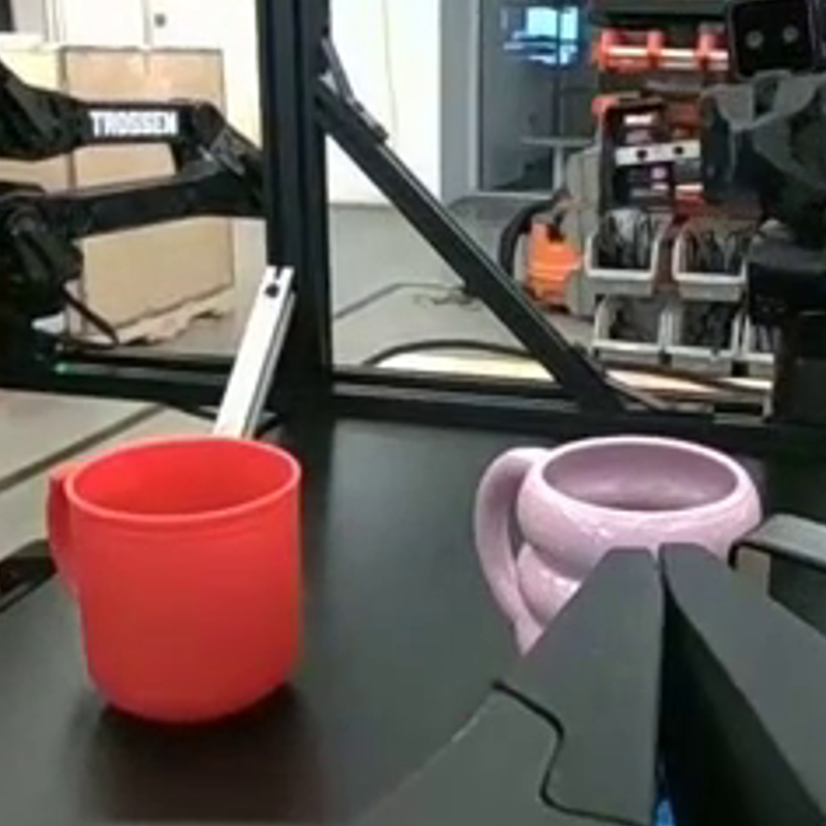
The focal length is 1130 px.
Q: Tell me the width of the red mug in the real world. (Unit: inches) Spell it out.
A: Three inches
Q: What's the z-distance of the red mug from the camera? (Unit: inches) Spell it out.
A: Sixteen inches
